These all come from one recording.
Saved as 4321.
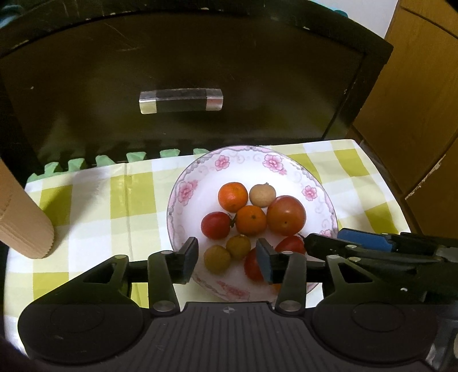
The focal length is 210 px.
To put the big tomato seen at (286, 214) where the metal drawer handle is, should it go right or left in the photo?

Left

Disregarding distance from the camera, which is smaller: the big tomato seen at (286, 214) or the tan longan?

The tan longan

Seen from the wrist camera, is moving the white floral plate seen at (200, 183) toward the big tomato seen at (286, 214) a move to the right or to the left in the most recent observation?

Right

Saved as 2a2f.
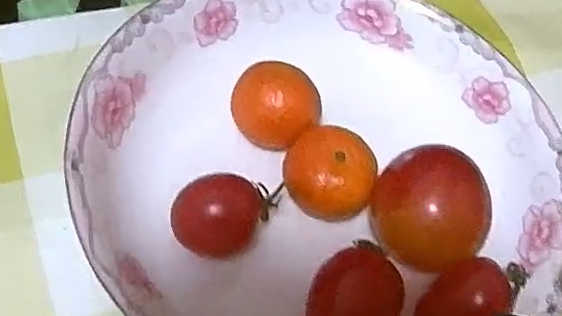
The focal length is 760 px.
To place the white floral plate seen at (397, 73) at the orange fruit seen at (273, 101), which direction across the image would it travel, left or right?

Left

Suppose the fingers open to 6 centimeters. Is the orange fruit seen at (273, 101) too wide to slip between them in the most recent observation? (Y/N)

N

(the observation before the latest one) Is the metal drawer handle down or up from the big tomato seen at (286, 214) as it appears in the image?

Up

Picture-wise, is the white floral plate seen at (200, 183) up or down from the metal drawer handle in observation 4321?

Down

